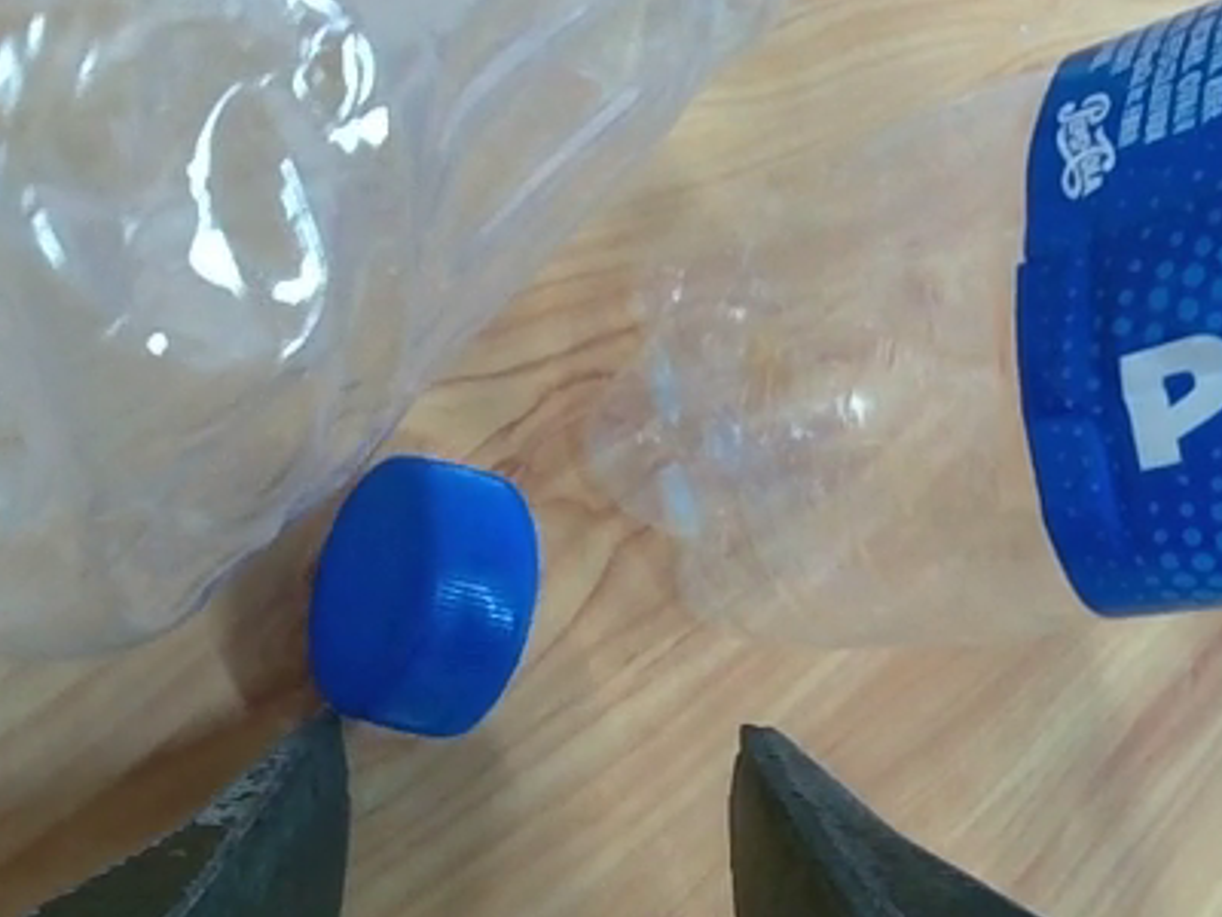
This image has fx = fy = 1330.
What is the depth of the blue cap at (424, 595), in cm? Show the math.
Real size ≈ 2.9 cm
Opposite edges: (391, 728), (457, 464)
Size in pixels = √((457 − 391)² + (728 − 464)²) = 272 px
Depth = focal length × real size ÷ size in pixels = 1330 × 2.9 ÷ 272 = 14.2 cm
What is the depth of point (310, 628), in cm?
15.0
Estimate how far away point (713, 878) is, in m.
0.195
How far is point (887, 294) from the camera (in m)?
0.153
